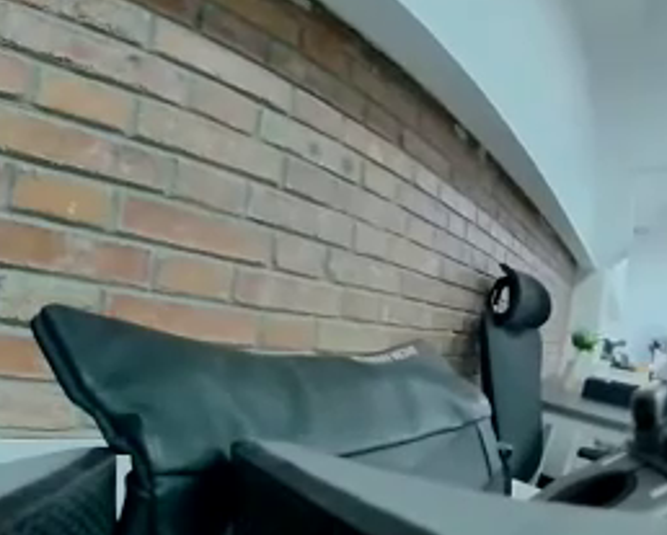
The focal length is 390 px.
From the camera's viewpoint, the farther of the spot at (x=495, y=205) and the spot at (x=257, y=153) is the spot at (x=495, y=205).
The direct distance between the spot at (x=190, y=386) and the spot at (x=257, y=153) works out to 470 mm.
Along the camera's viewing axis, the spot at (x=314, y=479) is 79 mm out.
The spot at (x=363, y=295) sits 738 mm from the camera.
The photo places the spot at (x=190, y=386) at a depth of 103 mm.
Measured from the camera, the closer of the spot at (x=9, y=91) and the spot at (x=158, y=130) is the spot at (x=9, y=91).
